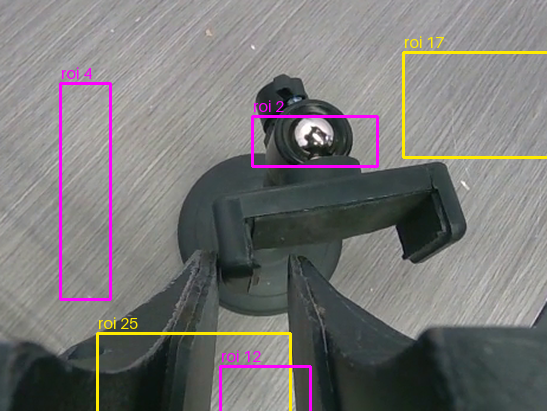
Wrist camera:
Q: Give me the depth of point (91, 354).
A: 6.9 centimetres
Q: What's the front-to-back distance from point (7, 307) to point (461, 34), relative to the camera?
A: 10.0 centimetres
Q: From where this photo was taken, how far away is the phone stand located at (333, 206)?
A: 13.2 centimetres
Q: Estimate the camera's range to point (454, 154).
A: 36.1 centimetres
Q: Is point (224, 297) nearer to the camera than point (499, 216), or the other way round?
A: Point (224, 297)
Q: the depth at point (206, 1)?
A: 36.7 centimetres
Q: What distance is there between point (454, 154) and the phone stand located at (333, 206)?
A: 26.2 centimetres
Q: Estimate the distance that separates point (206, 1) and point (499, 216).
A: 28.0 centimetres
